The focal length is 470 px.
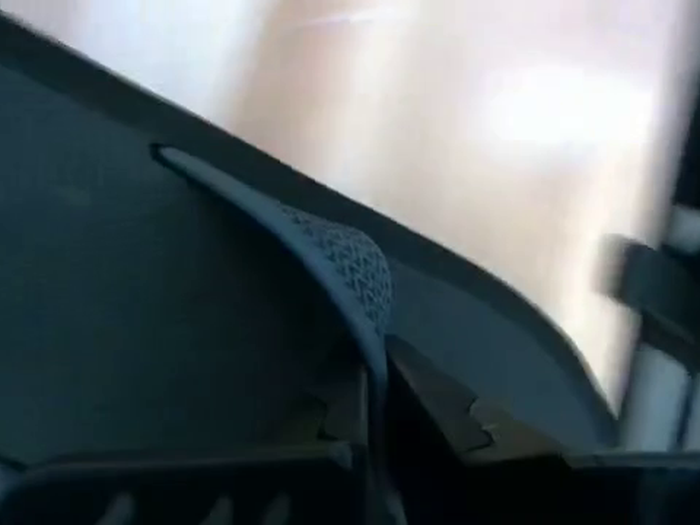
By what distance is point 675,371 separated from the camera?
208 mm

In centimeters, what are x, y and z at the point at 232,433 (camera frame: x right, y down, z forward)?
(-3.1, 4.5, 12.3)

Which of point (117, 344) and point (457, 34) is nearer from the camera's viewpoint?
point (117, 344)

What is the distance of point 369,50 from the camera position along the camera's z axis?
143 mm

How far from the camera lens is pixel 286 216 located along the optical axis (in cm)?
11.6

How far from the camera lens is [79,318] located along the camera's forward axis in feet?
0.36

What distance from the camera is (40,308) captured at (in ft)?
0.35

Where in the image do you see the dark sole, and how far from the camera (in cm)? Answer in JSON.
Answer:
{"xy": [79, 292], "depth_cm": 11.0}

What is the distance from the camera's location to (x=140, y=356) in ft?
0.38

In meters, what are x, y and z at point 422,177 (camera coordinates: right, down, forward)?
(0.023, -0.027, 0.153)

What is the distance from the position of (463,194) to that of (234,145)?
79mm

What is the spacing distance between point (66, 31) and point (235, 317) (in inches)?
3.11

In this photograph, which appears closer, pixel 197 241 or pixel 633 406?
pixel 197 241

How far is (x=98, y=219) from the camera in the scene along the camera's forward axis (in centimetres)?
11.1

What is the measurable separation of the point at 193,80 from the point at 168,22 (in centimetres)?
1.5

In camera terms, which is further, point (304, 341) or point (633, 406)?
point (633, 406)

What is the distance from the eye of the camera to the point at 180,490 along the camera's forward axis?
35 millimetres

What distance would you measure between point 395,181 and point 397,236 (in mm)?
17
